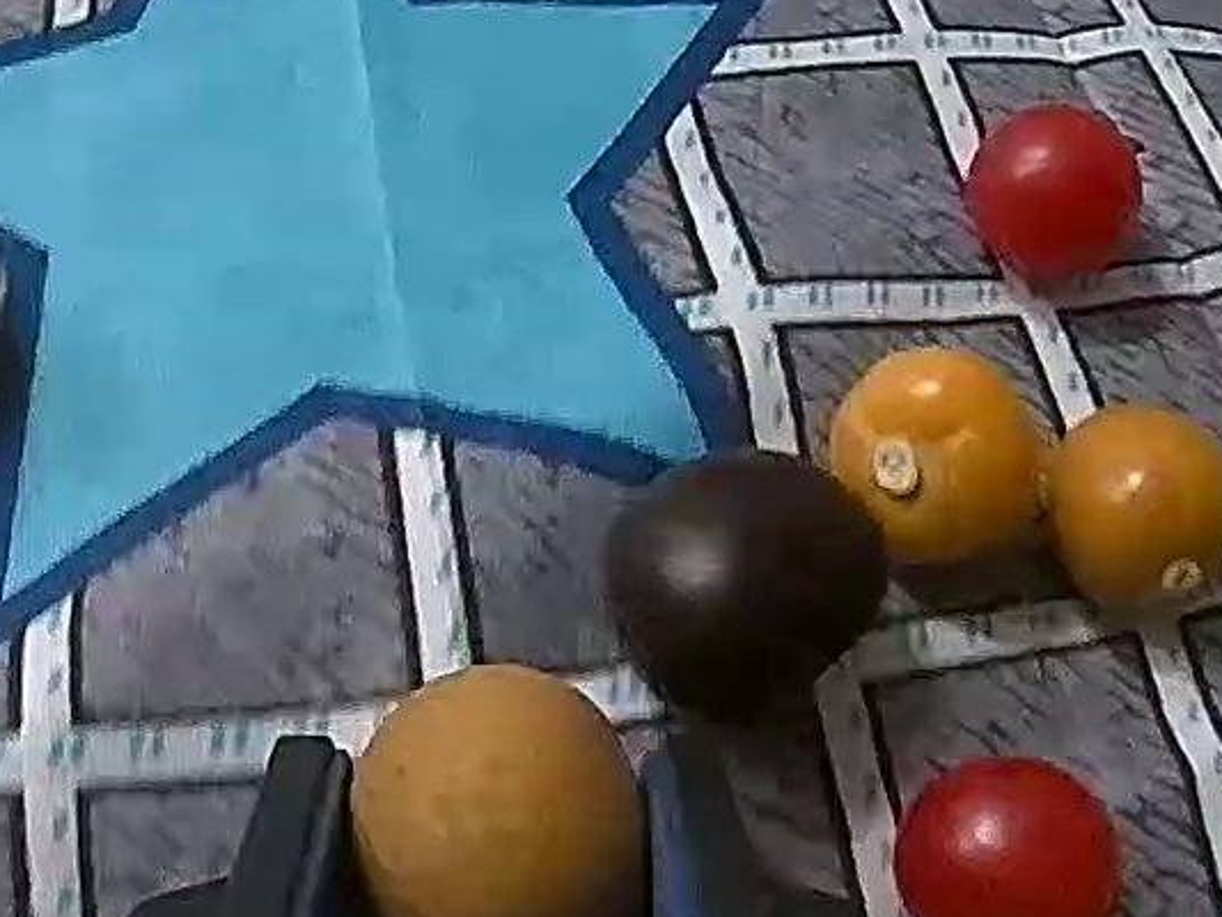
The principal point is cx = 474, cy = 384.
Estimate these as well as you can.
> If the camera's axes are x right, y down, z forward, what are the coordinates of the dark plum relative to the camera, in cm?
(2.2, 1.5, 12.4)
